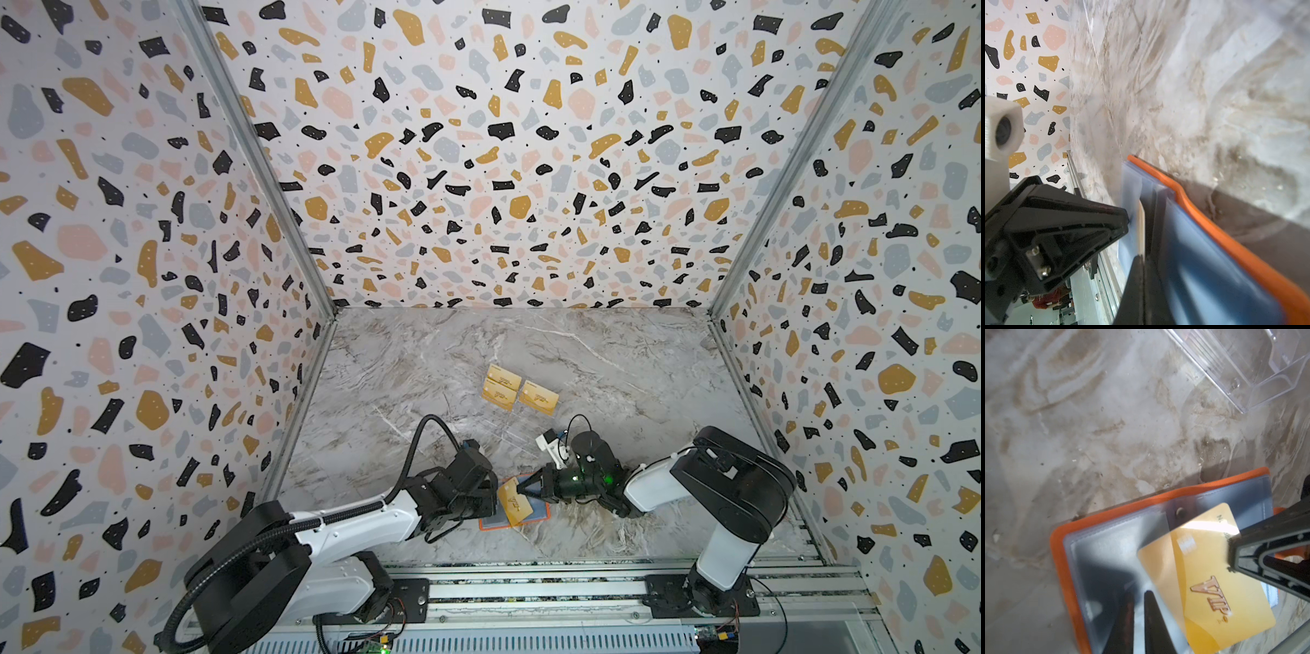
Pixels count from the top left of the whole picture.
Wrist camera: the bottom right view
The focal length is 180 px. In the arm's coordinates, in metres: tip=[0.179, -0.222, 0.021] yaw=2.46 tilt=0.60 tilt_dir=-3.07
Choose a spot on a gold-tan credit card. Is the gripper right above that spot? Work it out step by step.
Gold-tan credit card: at (1214, 596)
Going straight down, the gripper lands at: (1126, 590)
Offset right in the picture ≈ 0.047 m
Offset up in the picture ≈ -0.003 m
Picture right, in the arm's axes = (cos(yaw), sin(yaw)) = (cos(2.46), sin(2.46)) = (-0.777, 0.630)
Picture up, in the arm's axes = (-sin(yaw), cos(yaw)) = (-0.630, -0.777)
Move = offset right · picture right + offset up · picture up = 0.047 · (-0.777, 0.630) + (-0.003) · (-0.630, -0.777) = (-0.035, 0.032) m
Goal = tip + move = (0.179, -0.222) + (-0.035, 0.032) = (0.144, -0.190) m
Distance to move = √((-0.035)² + 0.032²) = 0.047 m
Lined up (within 0.02 m)? 0.047 ≥ 0.02, so no
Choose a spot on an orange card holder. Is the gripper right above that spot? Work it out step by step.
Orange card holder: at (1062, 554)
Going straight down, the gripper lands at: (1126, 590)
Offset right in the picture ≈ -0.034 m
Offset up in the picture ≈ 0.026 m
Picture right, in the arm's axes = (cos(yaw), sin(yaw)) = (cos(2.46), sin(2.46)) = (-0.777, 0.630)
Picture up, in the arm's axes = (-sin(yaw), cos(yaw)) = (-0.630, -0.777)
Move = offset right · picture right + offset up · picture up = -0.034 · (-0.777, 0.630) + 0.026 · (-0.630, -0.777) = (0.010, -0.042) m
Goal = tip + move = (0.179, -0.222) + (0.010, -0.042) = (0.189, -0.264) m
Distance to move = √(0.010² + (-0.042)²) = 0.043 m
Lined up (within 0.02 m)? 0.043 ≥ 0.02, so no
